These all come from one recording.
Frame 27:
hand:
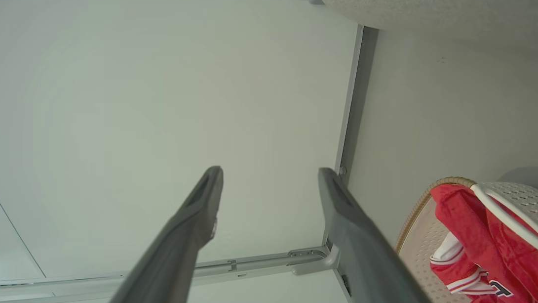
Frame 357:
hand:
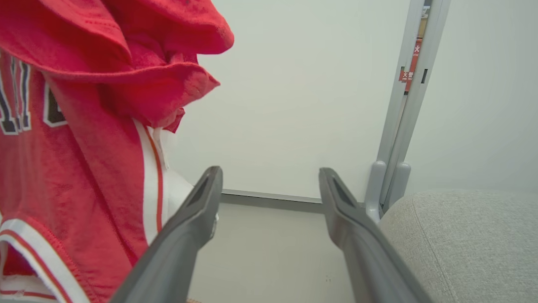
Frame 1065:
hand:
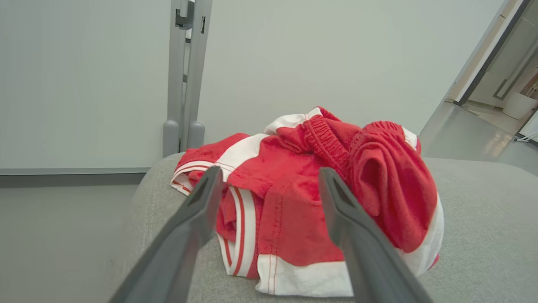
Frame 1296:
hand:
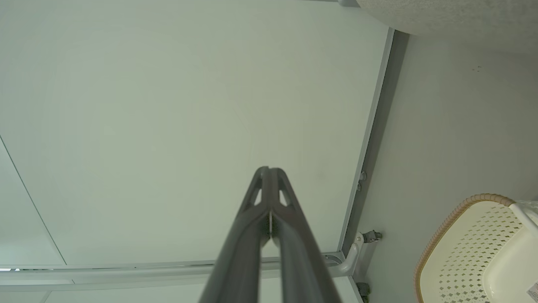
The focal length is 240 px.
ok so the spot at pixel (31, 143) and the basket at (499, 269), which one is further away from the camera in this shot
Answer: spot at pixel (31, 143)
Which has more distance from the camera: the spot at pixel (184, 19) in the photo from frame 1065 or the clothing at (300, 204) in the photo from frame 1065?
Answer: spot at pixel (184, 19) in the photo from frame 1065
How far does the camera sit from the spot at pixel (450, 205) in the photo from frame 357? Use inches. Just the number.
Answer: 14.6
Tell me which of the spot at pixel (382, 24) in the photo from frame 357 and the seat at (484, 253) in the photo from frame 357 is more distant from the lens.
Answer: spot at pixel (382, 24) in the photo from frame 357
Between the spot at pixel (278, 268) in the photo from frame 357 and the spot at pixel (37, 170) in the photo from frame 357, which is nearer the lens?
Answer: spot at pixel (37, 170) in the photo from frame 357
